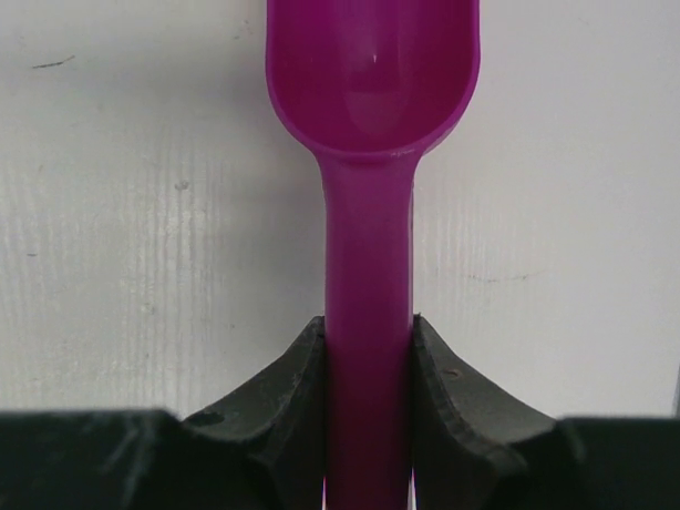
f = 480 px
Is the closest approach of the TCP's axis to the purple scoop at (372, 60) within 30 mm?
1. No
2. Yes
1. No
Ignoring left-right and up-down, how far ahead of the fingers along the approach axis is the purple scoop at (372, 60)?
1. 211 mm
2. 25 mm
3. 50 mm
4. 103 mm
3. 50 mm
